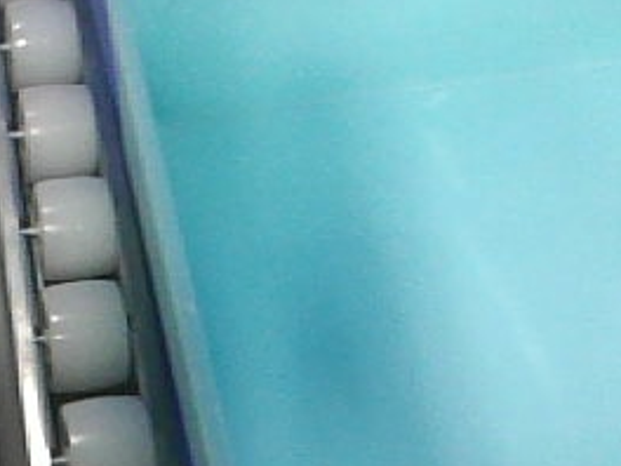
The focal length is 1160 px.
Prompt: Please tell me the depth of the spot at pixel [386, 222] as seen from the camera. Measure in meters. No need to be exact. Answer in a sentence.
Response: In camera coordinates, the spot at pixel [386, 222] has a depth of 0.33m.

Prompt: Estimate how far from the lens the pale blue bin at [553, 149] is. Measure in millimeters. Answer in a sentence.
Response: The pale blue bin at [553, 149] sits 353mm from the camera.

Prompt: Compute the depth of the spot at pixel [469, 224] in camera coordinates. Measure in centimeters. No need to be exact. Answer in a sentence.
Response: Measured from the camera, the spot at pixel [469, 224] is 33cm away.

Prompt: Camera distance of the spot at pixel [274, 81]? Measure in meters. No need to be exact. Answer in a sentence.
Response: Measured from the camera, the spot at pixel [274, 81] is 0.34m away.

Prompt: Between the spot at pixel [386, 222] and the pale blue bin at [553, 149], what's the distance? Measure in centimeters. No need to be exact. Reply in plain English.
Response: Straight-line distance, the spot at pixel [386, 222] to the pale blue bin at [553, 149]: 6cm.

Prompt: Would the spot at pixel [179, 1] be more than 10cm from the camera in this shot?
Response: Yep.

